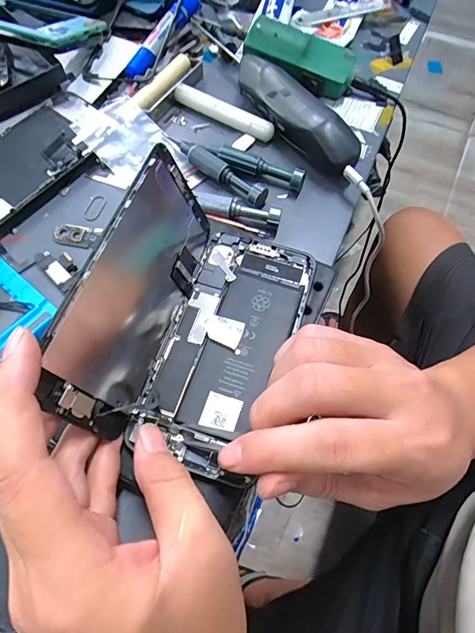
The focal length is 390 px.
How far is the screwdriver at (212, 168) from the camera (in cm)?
31.8
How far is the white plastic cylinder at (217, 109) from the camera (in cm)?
34.3
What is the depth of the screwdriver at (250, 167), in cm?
31.9
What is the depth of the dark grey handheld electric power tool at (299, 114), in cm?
33.0
